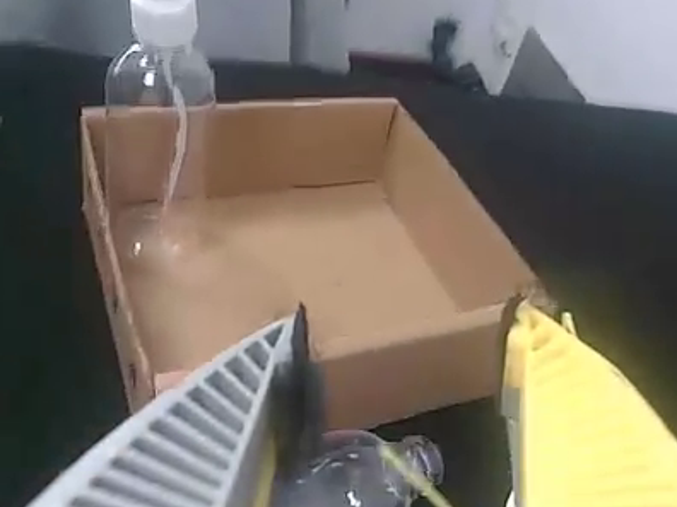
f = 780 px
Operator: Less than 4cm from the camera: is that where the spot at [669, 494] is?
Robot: Nope.
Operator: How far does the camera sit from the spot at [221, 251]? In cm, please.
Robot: Approx. 38.5cm.
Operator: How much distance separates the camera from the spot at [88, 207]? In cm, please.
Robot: Approx. 34.9cm.
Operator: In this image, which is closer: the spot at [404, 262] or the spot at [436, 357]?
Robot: The spot at [436, 357].
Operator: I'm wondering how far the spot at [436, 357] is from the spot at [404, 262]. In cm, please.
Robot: Approx. 10.4cm.
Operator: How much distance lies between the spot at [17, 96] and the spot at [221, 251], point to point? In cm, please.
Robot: Approx. 14.5cm.
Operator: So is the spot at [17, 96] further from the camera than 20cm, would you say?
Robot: Yep.
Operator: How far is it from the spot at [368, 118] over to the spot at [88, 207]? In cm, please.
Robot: Approx. 15.9cm.
